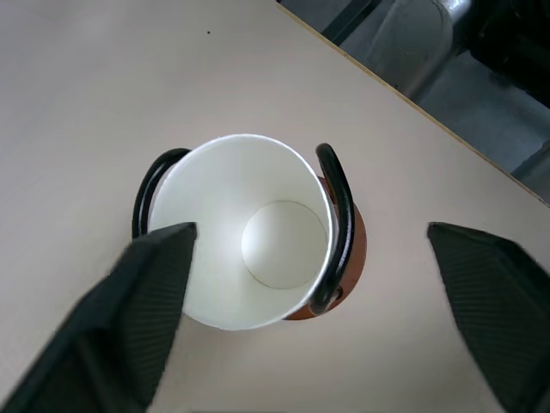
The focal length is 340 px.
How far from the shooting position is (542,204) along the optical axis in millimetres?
220

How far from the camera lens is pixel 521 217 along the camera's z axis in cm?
22.2

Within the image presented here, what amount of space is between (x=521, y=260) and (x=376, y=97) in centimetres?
21.6

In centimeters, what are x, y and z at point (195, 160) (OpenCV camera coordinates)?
(-3.6, -2.1, 15.2)

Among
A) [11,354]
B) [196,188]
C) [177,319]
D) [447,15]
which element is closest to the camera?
[177,319]

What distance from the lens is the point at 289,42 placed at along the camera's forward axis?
0.945 ft

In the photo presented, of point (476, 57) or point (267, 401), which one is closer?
point (267, 401)

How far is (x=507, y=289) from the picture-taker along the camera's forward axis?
0.068m

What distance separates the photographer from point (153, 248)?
2.92 inches

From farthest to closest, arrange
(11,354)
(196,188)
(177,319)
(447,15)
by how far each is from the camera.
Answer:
1. (447,15)
2. (11,354)
3. (196,188)
4. (177,319)

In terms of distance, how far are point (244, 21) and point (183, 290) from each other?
283mm

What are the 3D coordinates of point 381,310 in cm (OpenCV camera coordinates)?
(7.0, 6.7, 22.3)

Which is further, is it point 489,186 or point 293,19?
point 293,19

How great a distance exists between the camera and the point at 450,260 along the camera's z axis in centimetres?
9.1

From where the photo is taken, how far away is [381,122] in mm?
255

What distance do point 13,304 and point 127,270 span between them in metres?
0.299

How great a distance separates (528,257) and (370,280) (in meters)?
0.164

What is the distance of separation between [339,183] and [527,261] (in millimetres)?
78

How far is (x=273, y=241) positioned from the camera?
0.767 feet

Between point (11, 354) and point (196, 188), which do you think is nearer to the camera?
point (196, 188)

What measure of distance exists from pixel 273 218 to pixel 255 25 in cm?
18.2

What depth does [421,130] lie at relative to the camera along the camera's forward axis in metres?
0.247

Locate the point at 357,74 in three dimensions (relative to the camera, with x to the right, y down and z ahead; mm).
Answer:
(65, -107, 269)
